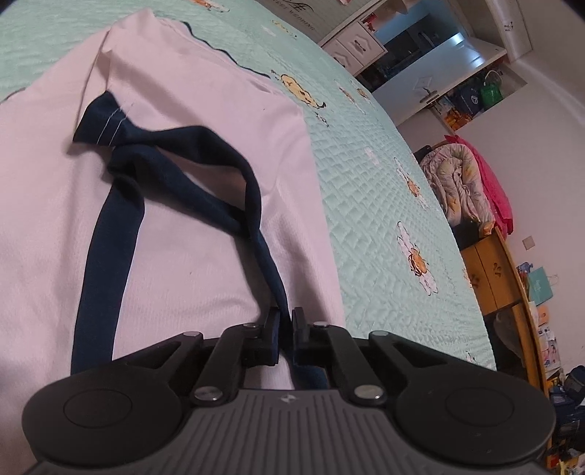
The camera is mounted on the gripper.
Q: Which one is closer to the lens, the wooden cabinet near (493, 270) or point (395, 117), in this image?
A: the wooden cabinet near (493, 270)
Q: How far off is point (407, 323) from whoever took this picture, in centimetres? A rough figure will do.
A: about 29 centimetres
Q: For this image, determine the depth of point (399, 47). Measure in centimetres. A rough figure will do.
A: about 341 centimetres
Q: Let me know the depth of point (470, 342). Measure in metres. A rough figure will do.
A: about 0.49 metres
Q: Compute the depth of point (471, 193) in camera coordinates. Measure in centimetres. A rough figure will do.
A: about 129 centimetres
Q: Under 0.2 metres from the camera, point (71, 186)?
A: yep
